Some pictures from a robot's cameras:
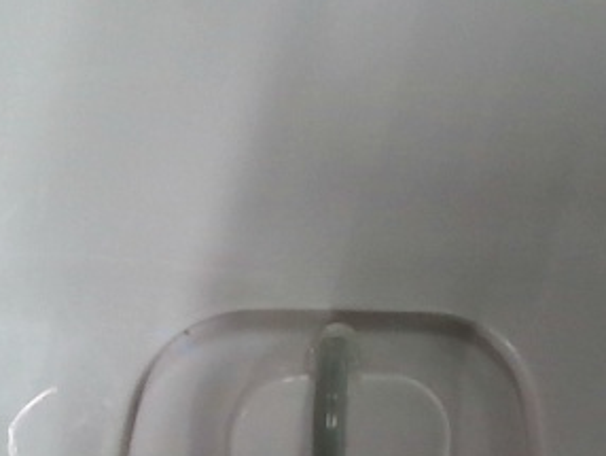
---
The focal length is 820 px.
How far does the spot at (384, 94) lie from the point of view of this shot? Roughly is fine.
The camera is 7 inches from the spot at (384, 94).
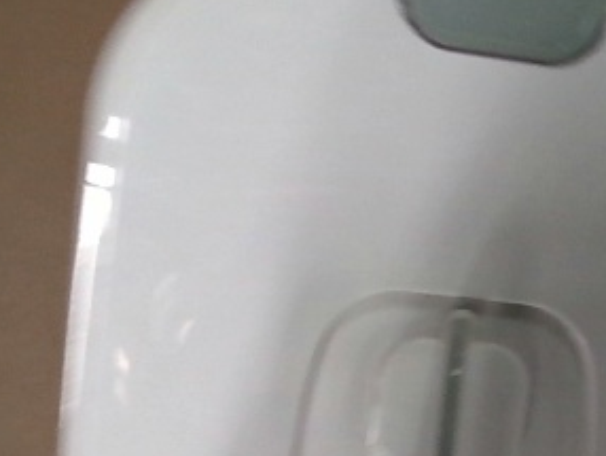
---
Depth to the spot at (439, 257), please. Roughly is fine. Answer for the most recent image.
Approximately 11 inches.
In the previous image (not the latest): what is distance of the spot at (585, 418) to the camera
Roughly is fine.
I'd estimate 7 inches.
